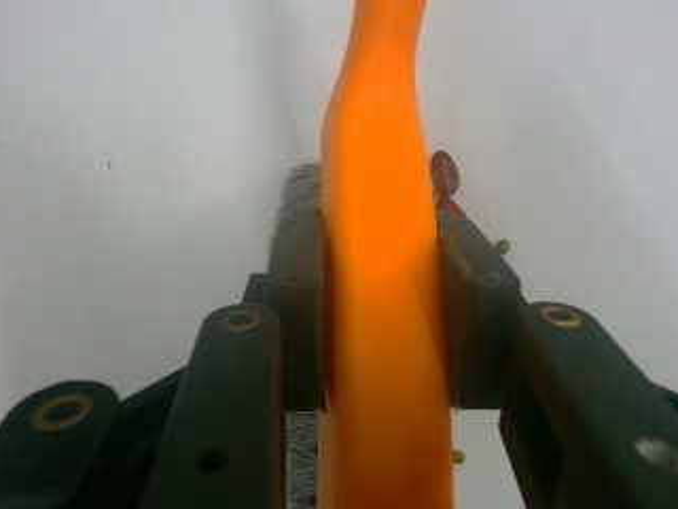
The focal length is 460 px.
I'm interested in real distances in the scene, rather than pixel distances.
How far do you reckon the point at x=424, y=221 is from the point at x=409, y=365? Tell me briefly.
Approximately 2.7 centimetres.
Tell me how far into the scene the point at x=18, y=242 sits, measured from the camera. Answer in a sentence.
Its depth is about 14.9 centimetres.
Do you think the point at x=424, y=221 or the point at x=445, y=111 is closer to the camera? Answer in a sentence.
The point at x=424, y=221 is closer.
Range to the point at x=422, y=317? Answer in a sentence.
The point at x=422, y=317 sits about 8.5 centimetres away.
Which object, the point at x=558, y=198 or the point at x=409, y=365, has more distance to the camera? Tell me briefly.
The point at x=558, y=198.
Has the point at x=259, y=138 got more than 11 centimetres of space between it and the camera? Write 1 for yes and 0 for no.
1
